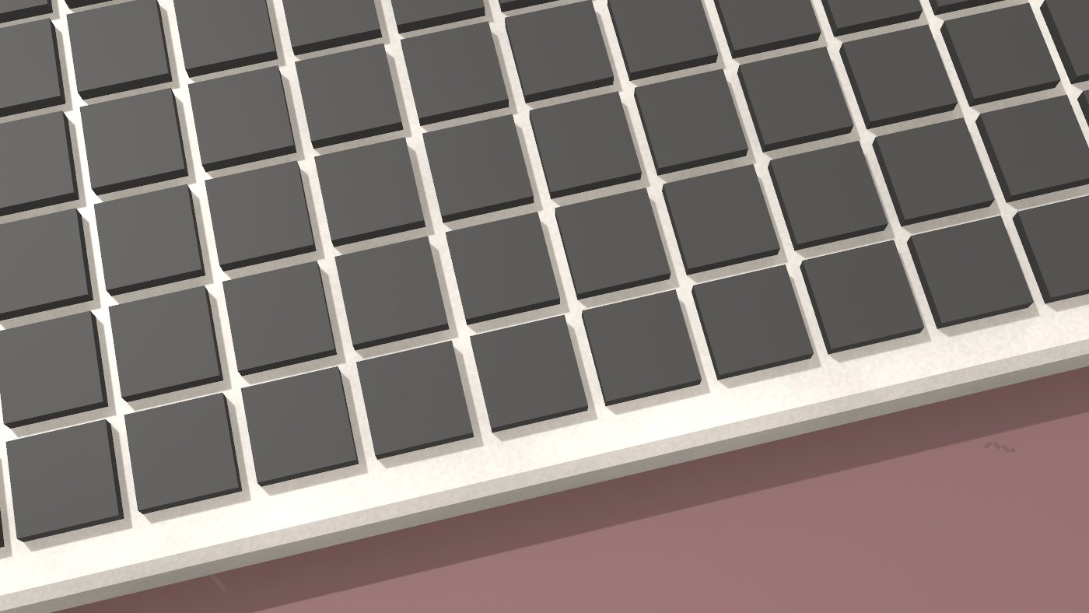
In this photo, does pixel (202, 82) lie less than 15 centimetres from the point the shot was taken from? no
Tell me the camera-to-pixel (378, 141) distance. 24.5 centimetres
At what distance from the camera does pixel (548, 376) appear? 22.8 centimetres
